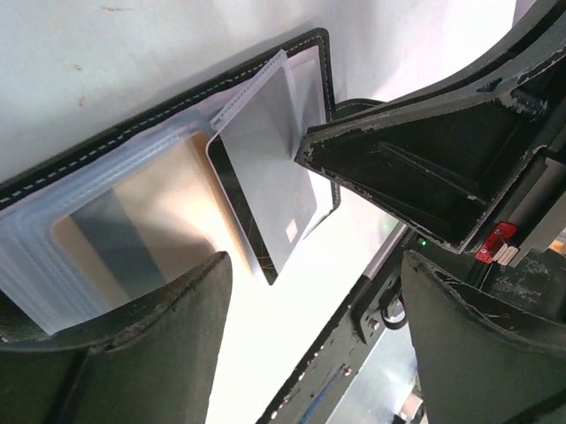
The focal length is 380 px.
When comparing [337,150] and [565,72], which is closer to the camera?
[565,72]

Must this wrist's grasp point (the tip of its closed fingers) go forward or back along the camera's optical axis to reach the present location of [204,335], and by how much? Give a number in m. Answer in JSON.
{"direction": "back", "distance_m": 0.035}

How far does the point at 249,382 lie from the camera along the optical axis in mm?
238

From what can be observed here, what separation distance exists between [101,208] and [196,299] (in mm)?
44

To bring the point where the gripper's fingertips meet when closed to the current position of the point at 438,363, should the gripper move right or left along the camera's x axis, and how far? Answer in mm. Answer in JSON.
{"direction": "right", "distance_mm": 28}

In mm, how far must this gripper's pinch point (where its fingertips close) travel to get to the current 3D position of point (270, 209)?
39

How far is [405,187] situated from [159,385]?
4.72 inches

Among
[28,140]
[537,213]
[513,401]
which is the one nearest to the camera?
[513,401]

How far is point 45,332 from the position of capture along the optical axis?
0.124m

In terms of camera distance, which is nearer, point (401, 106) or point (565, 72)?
point (565, 72)

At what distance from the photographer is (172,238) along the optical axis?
148 millimetres

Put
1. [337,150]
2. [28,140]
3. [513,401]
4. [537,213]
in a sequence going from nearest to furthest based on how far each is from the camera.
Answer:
[513,401], [28,140], [537,213], [337,150]

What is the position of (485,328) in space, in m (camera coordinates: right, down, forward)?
(0.040, 0.023, 0.070)

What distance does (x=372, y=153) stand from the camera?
0.159 metres

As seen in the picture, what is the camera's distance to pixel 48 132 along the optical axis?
106 millimetres

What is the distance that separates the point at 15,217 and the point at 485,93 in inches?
5.96

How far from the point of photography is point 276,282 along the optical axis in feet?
0.720

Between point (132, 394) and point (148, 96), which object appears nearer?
point (132, 394)

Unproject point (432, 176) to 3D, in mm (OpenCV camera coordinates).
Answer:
(61, -15, 151)

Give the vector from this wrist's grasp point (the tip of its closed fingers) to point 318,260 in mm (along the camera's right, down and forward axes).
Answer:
(11, 13, 99)

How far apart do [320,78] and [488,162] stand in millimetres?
83

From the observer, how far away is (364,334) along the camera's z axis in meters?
0.346

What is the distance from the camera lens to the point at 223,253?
0.143 meters

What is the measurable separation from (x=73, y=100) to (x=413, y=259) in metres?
0.114

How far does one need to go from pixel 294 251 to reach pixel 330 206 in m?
0.035

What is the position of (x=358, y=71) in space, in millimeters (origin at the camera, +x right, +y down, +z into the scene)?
(41, -76, 202)

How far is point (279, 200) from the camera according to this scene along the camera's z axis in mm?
181
